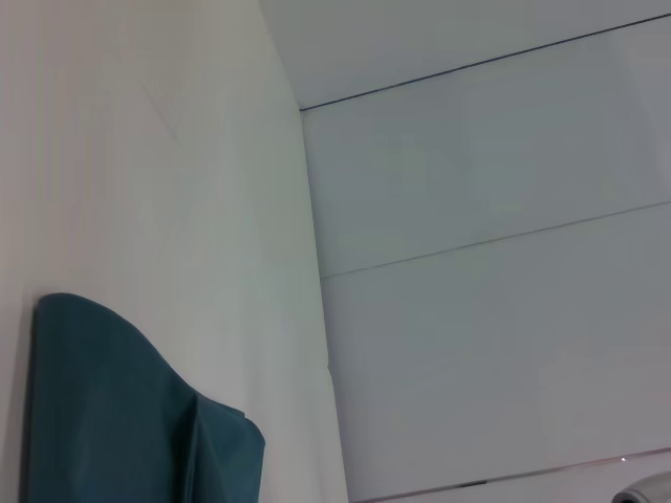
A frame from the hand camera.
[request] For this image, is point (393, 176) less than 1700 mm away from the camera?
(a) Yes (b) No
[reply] a
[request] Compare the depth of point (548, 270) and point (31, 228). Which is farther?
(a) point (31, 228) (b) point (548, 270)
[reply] b
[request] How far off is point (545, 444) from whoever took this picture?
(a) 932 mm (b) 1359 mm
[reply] a
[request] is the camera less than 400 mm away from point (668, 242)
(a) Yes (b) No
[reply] b
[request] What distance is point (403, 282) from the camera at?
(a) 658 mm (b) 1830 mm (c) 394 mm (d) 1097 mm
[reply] d
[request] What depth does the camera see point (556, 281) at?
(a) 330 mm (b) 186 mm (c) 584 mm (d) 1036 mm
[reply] d
